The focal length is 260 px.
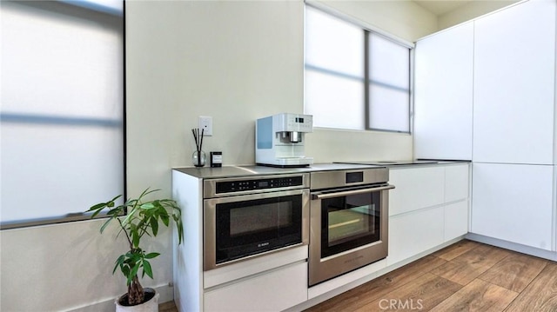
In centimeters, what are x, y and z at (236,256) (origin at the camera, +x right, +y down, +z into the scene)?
(-21, 51, 131)

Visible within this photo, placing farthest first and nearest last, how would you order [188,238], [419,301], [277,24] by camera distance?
[277,24] → [419,301] → [188,238]

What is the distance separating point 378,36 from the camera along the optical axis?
2990mm

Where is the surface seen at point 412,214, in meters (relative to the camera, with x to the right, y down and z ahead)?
(1.14, 0.50, 2.21)

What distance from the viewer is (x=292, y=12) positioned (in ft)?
7.45

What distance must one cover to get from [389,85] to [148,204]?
2898 mm

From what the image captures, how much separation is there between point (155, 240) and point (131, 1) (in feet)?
4.96

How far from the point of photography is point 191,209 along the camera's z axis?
1329 mm

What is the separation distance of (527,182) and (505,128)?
546 mm

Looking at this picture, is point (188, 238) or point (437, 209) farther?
point (437, 209)

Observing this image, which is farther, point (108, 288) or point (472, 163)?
point (472, 163)

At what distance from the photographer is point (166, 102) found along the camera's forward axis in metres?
1.72

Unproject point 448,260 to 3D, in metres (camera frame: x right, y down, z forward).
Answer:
(1.55, 0.95, 2.35)

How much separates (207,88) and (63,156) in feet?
3.10

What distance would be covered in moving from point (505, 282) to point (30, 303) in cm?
306

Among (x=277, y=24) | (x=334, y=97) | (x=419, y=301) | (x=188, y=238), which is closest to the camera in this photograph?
(x=188, y=238)

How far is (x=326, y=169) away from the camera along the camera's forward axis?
1633 mm

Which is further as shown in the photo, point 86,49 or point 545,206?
point 545,206

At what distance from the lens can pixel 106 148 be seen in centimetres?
155

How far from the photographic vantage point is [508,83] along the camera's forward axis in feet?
8.18

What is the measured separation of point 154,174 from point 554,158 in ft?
10.7

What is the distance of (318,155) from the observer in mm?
2453

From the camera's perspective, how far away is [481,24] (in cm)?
268
